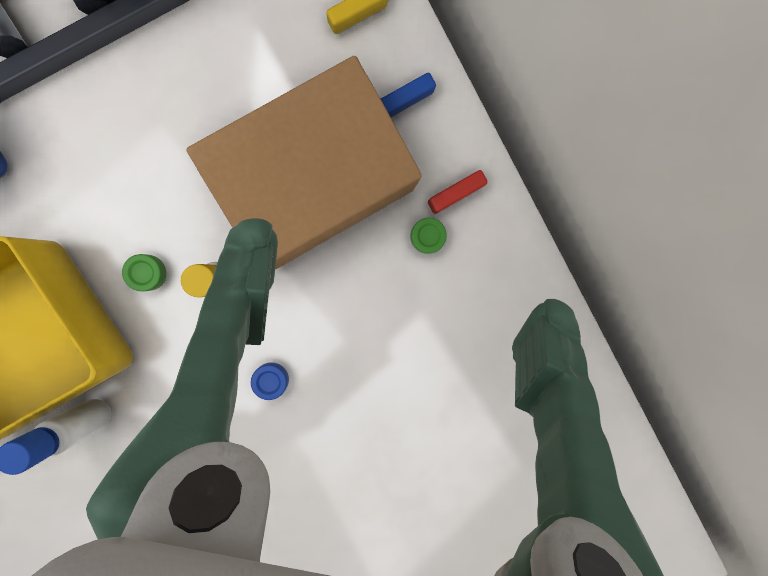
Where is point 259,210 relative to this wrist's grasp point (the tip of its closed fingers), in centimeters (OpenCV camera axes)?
(-9.7, -5.6, 10.6)

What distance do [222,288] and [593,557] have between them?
99mm

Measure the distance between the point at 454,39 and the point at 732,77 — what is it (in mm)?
236

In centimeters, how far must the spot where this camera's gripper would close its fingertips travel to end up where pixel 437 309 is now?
17.0

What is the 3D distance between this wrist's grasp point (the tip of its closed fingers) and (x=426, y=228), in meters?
0.162

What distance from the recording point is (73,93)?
0.271 m

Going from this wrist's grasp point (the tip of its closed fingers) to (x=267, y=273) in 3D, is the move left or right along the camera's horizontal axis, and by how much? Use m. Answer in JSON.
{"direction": "left", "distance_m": 0.043}

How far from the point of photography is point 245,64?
0.278 metres

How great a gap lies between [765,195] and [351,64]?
0.817 ft

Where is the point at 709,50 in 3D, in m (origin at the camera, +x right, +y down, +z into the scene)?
(0.146, -0.107, 0.151)

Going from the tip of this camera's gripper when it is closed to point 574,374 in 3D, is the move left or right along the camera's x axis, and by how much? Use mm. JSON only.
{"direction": "right", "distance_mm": 49}

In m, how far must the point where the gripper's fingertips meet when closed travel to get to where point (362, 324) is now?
0.166

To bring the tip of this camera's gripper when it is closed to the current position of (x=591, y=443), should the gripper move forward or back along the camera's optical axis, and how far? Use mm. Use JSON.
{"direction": "back", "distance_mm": 54}

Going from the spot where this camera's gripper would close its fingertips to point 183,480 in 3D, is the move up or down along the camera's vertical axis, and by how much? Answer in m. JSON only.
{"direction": "down", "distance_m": 0.028}

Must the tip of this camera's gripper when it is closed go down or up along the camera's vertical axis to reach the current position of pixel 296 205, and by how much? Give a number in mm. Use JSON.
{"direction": "up", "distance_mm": 60}

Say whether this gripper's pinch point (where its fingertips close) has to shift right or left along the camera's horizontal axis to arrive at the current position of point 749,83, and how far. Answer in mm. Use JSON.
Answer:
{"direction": "right", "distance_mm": 149}

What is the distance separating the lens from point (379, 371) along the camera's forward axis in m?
0.300

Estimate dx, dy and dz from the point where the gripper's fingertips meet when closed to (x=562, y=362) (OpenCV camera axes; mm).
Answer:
(47, 22, -32)

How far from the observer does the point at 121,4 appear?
0.259m

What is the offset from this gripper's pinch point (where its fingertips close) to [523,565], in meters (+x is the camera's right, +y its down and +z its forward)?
(0.018, 0.050, -0.074)
